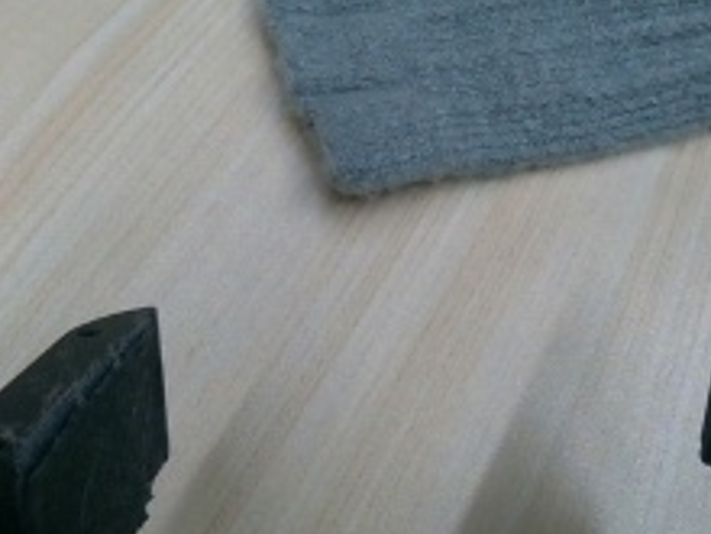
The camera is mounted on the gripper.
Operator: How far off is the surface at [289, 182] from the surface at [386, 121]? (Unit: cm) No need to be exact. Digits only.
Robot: 2
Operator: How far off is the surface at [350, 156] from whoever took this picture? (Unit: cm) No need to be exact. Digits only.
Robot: 14
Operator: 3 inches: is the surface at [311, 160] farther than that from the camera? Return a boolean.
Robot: true
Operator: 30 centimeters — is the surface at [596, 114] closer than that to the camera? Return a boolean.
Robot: true
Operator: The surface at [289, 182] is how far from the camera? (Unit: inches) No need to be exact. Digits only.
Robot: 6
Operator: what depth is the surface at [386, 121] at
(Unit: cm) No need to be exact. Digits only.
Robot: 14
